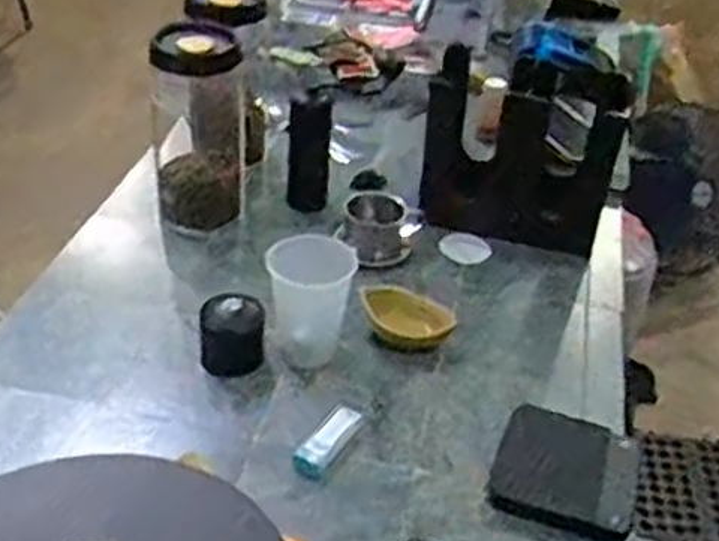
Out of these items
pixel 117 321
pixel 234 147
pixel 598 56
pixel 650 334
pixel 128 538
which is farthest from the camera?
pixel 650 334

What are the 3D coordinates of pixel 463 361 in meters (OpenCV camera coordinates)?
(0.109, 0.096, 1.015)

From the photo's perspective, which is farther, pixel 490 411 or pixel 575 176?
pixel 575 176

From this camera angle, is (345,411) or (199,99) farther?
(199,99)

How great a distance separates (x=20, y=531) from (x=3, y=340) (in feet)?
1.910

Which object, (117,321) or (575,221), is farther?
(575,221)

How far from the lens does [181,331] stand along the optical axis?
1026mm

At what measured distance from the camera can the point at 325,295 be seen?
98.5cm

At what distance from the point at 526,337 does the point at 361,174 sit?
393 millimetres

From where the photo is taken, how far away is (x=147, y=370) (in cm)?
97.4

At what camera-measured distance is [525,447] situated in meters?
0.921

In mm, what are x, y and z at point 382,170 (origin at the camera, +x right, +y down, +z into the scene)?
(32, -139, 1331)

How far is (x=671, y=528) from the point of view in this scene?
213.6 cm

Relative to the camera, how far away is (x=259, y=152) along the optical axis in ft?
4.281

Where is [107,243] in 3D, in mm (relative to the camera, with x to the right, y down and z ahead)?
(-298, -33, 1168)

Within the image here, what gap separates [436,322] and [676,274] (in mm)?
1984

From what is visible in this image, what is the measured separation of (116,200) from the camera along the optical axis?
47.13 inches

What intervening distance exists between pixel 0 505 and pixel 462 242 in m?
0.771

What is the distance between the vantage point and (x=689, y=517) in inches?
85.52

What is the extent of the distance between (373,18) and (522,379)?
3.304 feet

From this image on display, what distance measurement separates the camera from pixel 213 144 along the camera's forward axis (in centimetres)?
118.3

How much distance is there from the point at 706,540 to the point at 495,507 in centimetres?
148.3

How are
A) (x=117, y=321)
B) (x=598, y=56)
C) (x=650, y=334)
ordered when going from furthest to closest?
(x=650, y=334) > (x=598, y=56) > (x=117, y=321)
